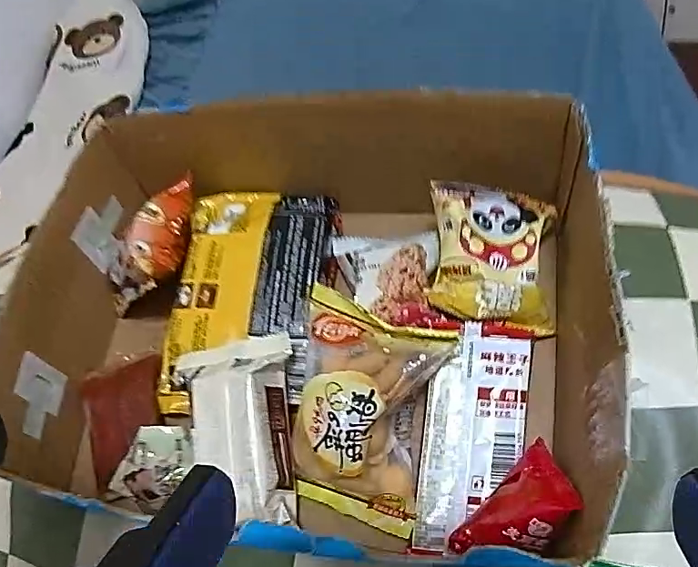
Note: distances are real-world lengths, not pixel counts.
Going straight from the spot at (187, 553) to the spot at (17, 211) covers 46.4in.
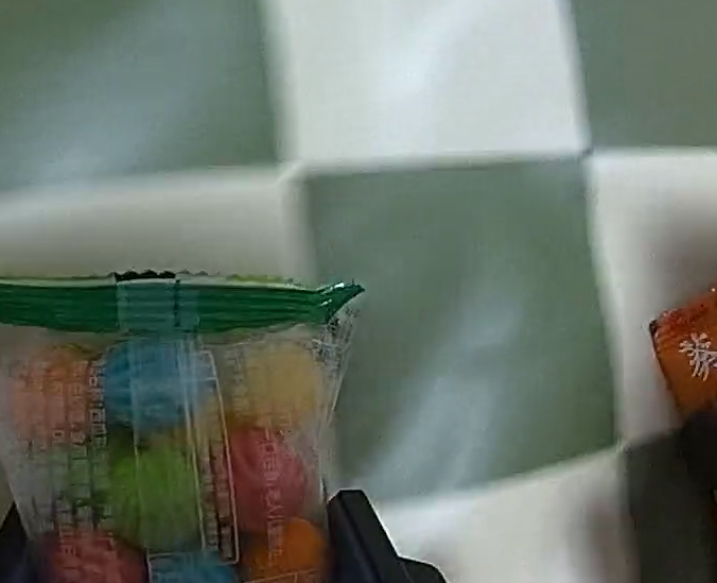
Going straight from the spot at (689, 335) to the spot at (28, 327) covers 5.9in.
